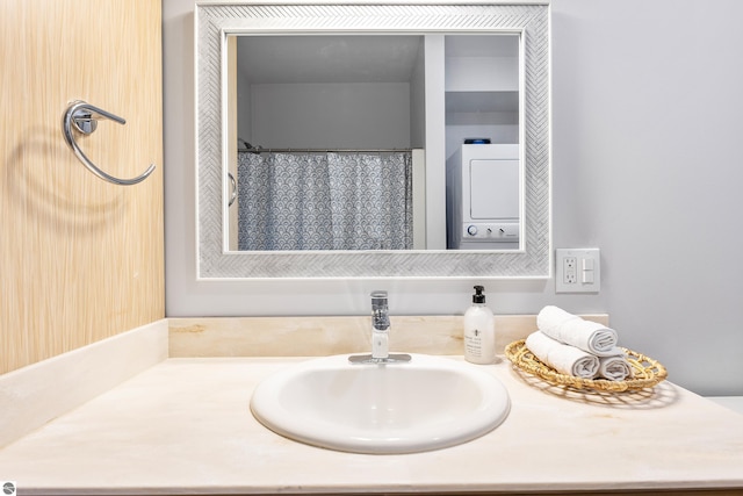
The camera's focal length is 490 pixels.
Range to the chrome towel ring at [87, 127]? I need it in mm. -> 897 millimetres
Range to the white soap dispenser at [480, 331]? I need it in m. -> 1.083 metres
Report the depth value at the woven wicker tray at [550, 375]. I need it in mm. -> 915 millimetres
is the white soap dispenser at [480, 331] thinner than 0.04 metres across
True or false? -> False
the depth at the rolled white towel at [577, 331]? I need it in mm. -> 955 millimetres
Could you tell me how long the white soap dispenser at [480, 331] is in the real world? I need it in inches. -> 6.7 inches
